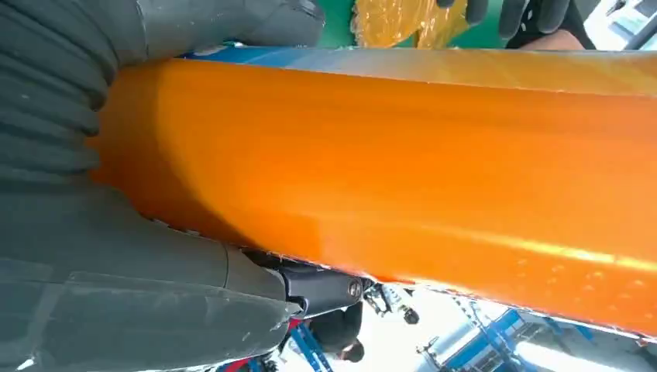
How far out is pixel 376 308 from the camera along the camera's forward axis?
158.81 inches
